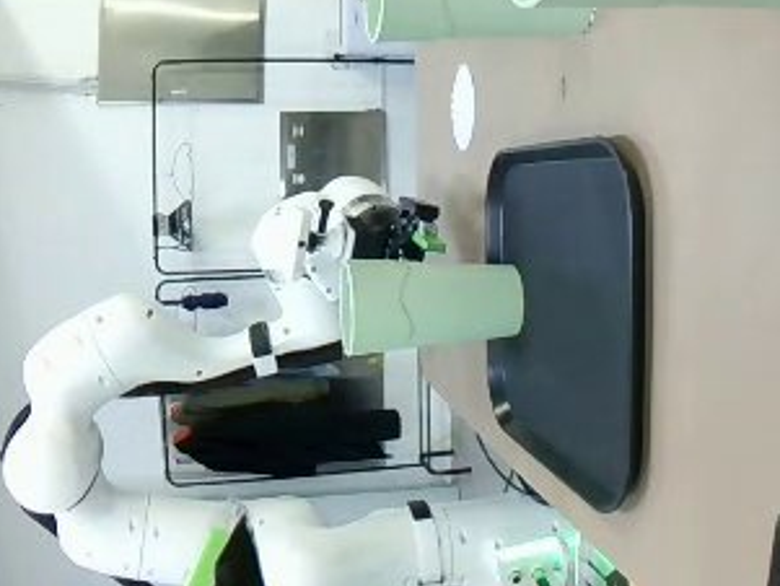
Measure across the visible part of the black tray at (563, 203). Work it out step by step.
True span ≈ 26.3 cm
Edge pixels: (564, 143), (564, 480)
Span in pixels = 480 − 143 = 337 px
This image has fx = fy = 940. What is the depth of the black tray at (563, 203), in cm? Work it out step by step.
Depth = focal length × true span ÷ span in pixels = 940 × 26.3 ÷ 337 = 73.4 cm
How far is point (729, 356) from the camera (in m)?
0.505
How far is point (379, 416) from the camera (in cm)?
448.3
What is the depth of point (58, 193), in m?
4.116
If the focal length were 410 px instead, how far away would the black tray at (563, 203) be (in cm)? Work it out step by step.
Depth = focal length × true span ÷ span in pixels = 410 × 26.3 ÷ 337 = 32.0 cm
